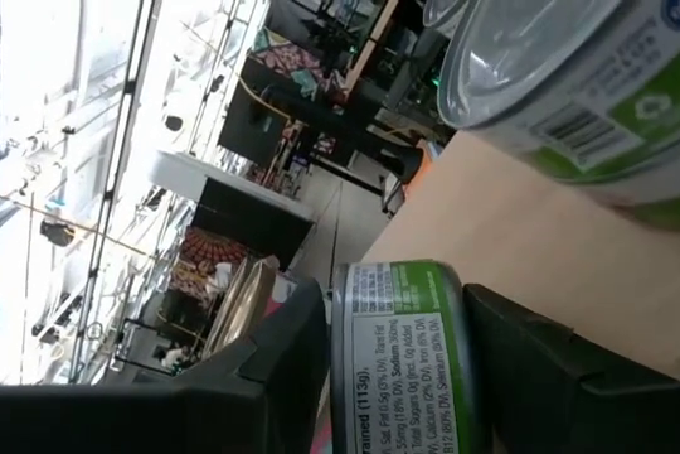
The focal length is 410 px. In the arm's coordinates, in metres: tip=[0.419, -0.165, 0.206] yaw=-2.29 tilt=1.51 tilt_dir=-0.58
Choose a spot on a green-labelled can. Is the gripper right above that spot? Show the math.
Green-labelled can: at (397, 361)
Going straight down, the gripper lands at: (565, 364)
Error right in the image ≈ 0.005 m, after correcting for the viewing angle (in raw pixels, the point is left of the landing spot)
Error up in the image ≈ -0.027 m
Image right, in the arm's axes = (cos(yaw), sin(yaw)) = (cos(-2.29), sin(-2.29)) = (-0.659, -0.752)
Image up, in the arm's axes = (-sin(yaw), cos(yaw)) = (0.752, -0.659)
Move = error right · image right + error up · image up = 0.005 · (-0.659, -0.752) + (-0.027) · (0.752, -0.659) = (-0.024, 0.014) m
Target = tip + move = (0.419, -0.165) + (-0.024, 0.014) = (0.395, -0.151) m
Distance to move = √((-0.024)² + 0.014²) = 0.028 m
Lined up (within 0.02 m)? 0.028 ≥ 0.02, so no
